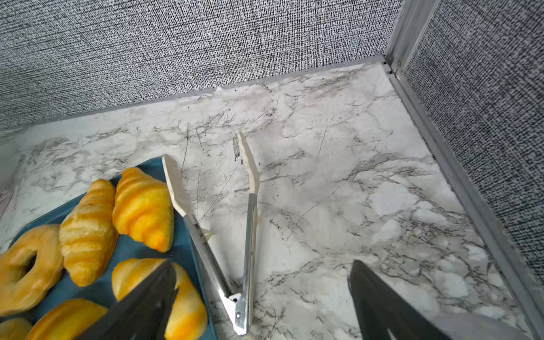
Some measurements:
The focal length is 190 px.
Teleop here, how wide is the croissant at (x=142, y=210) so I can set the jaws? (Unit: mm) about 85 millimetres
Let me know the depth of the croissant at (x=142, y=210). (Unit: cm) about 24.7 centimetres
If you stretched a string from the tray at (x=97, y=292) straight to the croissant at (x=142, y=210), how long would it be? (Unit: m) about 0.114 metres
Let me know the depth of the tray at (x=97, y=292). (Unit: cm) about 24.5 centimetres
